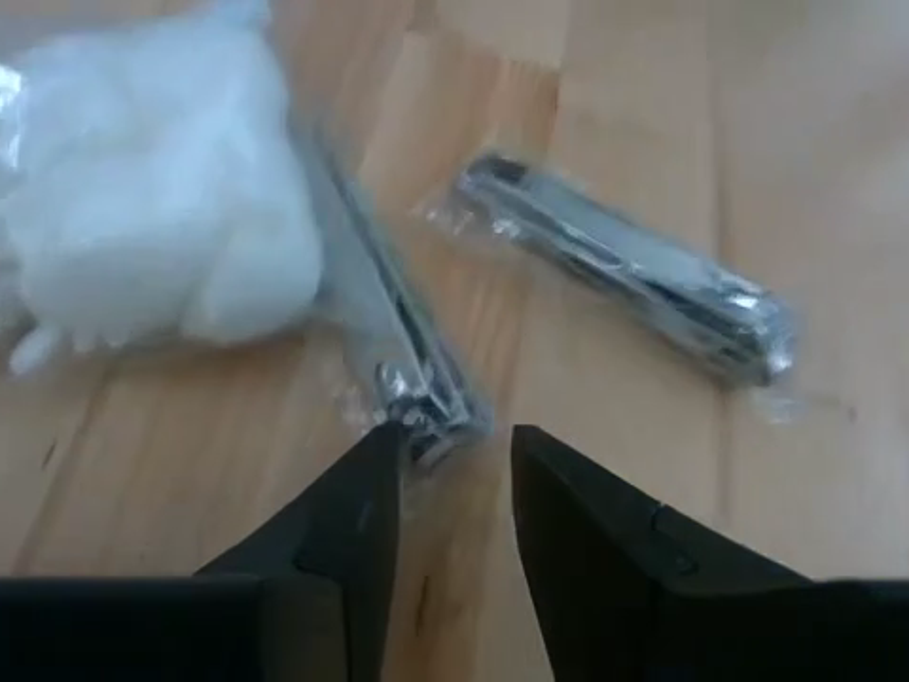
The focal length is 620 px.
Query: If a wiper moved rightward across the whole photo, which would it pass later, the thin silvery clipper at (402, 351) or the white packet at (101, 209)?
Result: the thin silvery clipper
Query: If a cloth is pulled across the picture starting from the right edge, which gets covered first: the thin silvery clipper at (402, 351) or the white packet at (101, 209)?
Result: the thin silvery clipper
